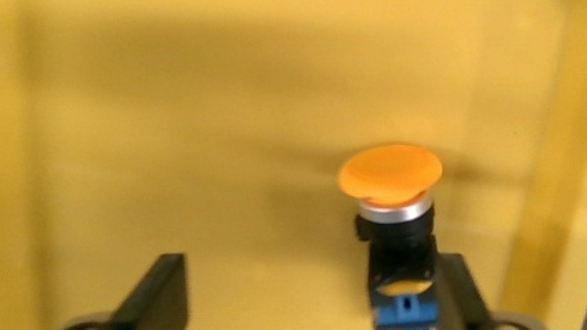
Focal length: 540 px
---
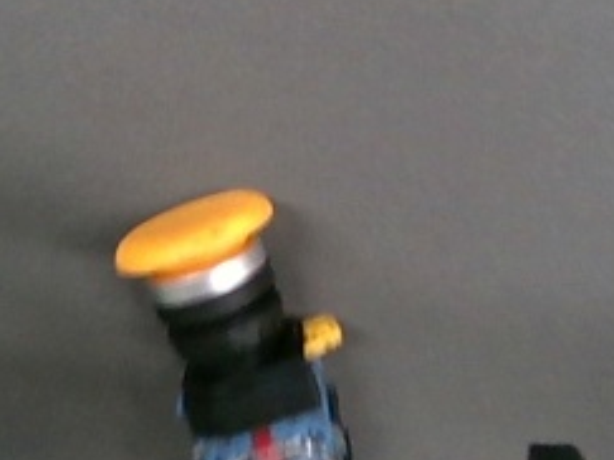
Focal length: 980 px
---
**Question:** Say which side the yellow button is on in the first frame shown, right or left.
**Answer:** right

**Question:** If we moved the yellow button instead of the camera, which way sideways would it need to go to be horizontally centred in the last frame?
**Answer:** right

